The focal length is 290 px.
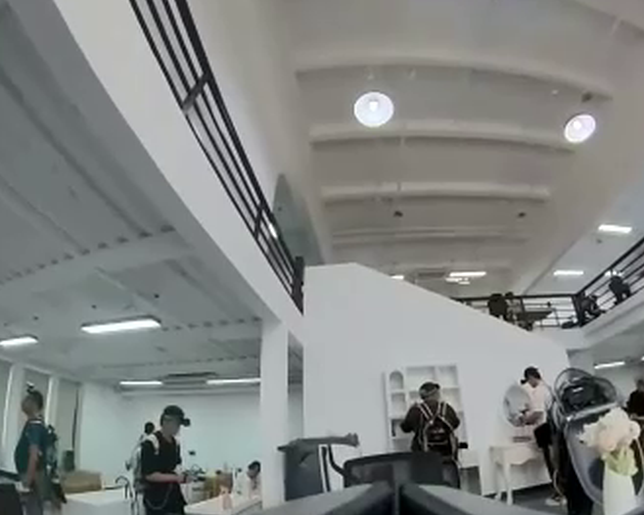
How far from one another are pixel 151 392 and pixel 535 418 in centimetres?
791.1

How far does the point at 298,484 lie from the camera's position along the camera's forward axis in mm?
2101

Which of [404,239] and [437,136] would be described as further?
[404,239]

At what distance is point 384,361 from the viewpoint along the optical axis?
3829mm

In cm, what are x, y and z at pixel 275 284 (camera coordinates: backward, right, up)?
(-348.9, -54.5, -30.6)

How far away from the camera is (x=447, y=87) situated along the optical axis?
4.971 meters

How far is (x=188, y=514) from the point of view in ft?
6.531

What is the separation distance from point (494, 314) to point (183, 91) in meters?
6.515

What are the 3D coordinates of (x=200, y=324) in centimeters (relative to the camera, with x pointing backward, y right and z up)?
(-418.1, -175.8, -88.3)

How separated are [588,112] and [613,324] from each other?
459.8cm

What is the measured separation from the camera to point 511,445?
2.648m

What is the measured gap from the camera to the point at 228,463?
18.030 ft

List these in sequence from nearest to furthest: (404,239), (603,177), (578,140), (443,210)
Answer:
(578,140) → (603,177) → (443,210) → (404,239)

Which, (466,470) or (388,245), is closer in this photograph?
(466,470)

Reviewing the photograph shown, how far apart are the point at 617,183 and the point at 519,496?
644.8 centimetres

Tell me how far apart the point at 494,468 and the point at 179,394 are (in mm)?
6786

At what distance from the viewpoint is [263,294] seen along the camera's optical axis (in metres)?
3.003

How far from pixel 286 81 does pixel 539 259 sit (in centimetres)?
781.6

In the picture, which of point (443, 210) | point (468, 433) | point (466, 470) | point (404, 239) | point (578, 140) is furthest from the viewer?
point (404, 239)

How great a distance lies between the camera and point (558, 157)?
5.609 metres

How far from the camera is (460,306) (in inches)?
163.89

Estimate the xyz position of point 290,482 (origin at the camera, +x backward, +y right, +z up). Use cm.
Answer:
(-213.5, -36.9, -191.7)

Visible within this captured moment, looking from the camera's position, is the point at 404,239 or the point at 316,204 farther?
the point at 404,239
